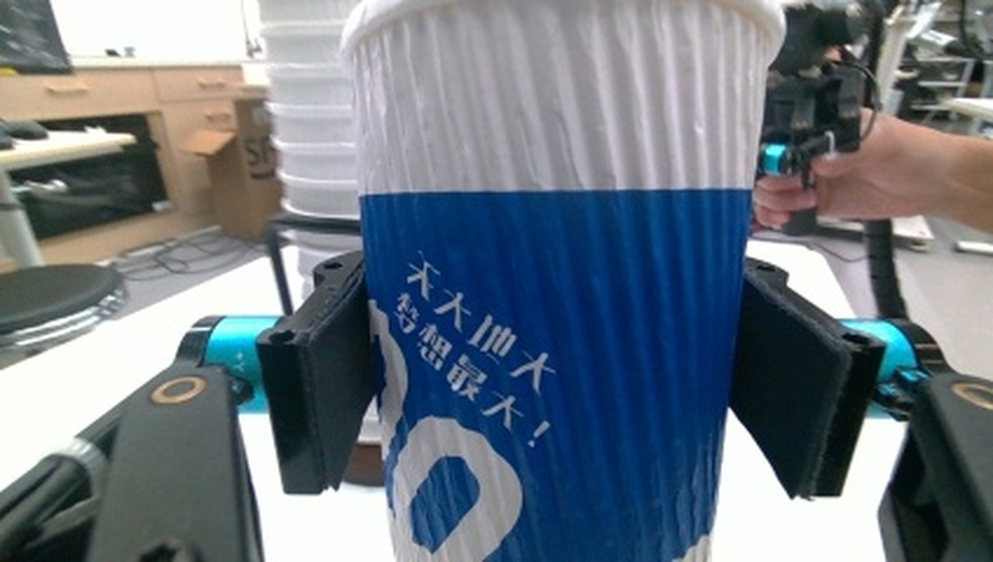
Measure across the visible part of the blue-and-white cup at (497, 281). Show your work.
Real size ~ 5.8 cm
Edge pixels: (366, 281), (741, 281)
Size in pixels = 741 - 366 = 375 px
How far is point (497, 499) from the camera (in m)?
0.072
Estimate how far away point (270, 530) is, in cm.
22.0
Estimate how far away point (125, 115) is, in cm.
227.9
